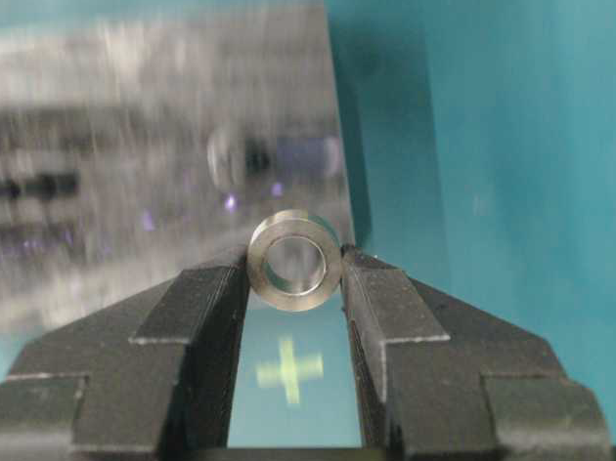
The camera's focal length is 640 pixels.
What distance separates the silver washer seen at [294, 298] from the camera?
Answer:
16.9cm
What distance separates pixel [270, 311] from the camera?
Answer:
25.3cm
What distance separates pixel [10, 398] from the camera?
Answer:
7.6cm
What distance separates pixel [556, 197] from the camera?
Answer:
24.9cm
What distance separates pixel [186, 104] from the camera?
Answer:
21.8cm
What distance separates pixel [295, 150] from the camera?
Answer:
22.1cm
